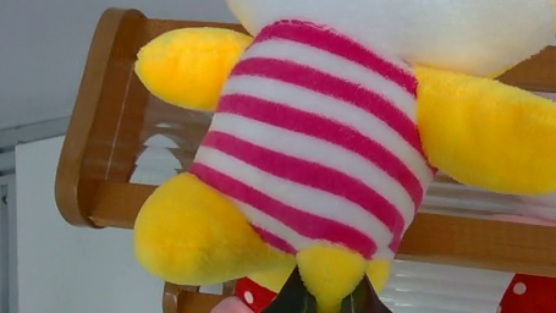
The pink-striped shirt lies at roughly 5 in from the camera.
